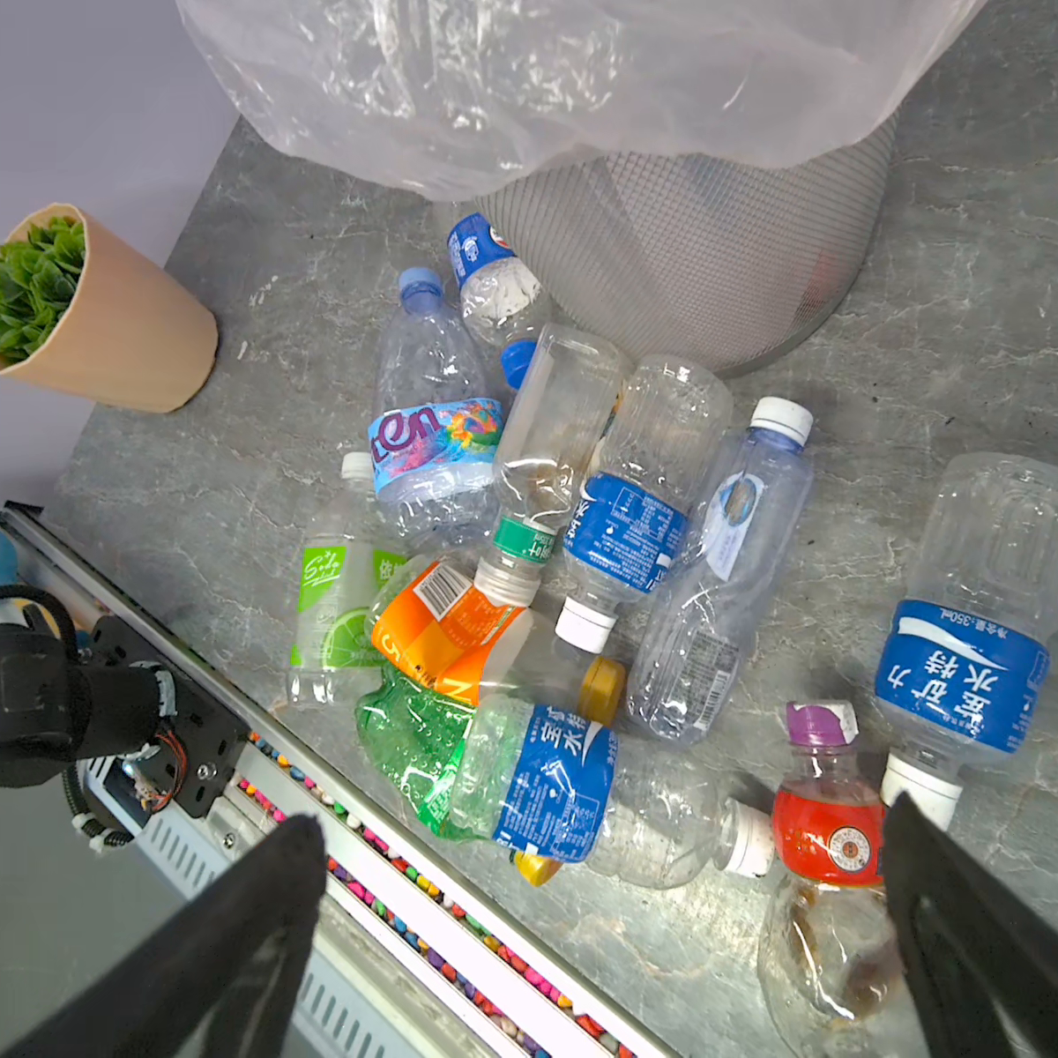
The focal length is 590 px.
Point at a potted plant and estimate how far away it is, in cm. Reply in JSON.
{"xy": [85, 324], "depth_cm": 44.7}
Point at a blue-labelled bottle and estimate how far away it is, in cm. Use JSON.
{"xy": [960, 674], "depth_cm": 25.7}
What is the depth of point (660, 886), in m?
0.288
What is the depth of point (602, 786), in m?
0.284
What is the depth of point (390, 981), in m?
0.376
